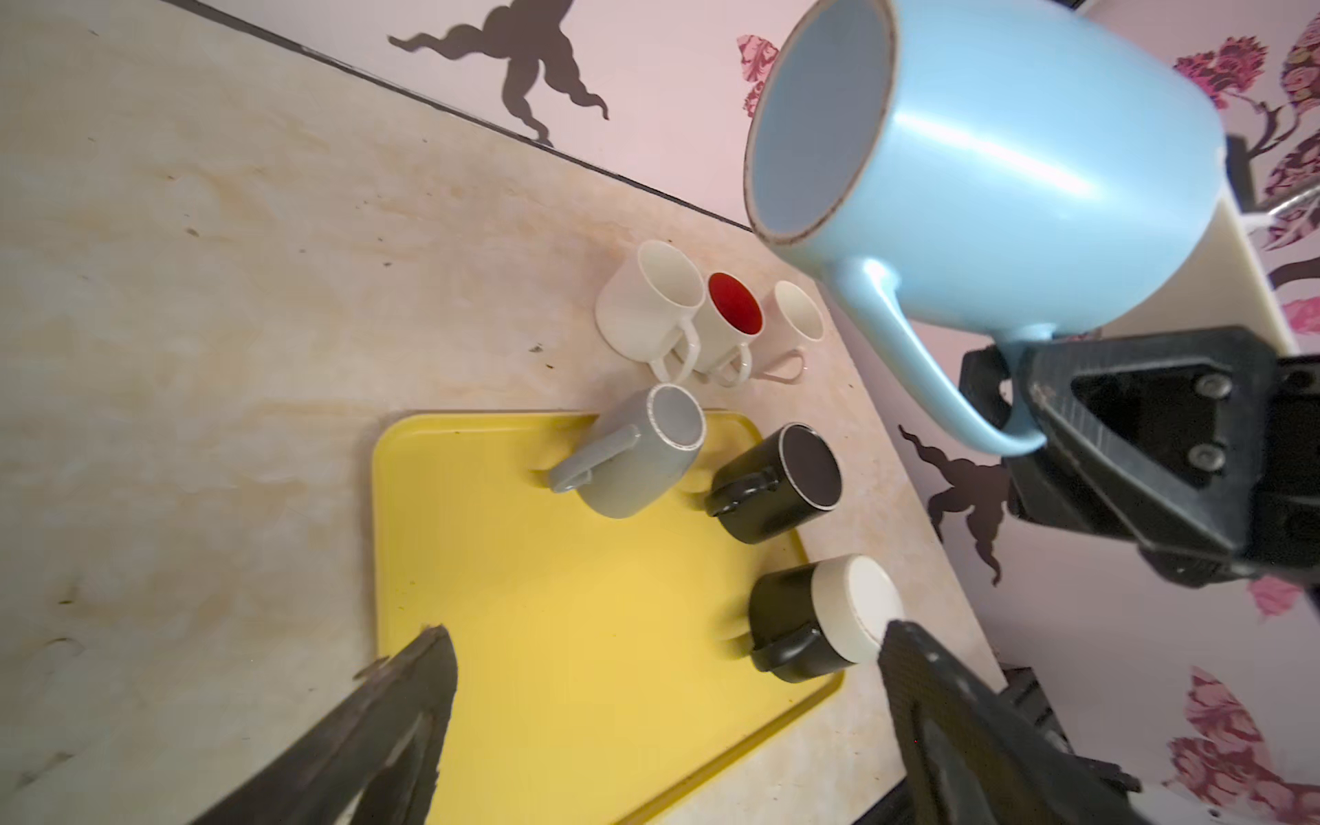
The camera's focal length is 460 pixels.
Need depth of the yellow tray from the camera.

Maybe 317 mm.

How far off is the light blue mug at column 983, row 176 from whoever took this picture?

It's roughly 104 mm from the lens.

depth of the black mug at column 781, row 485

Somewhere near 391 mm.

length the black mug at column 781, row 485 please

119 mm or so.

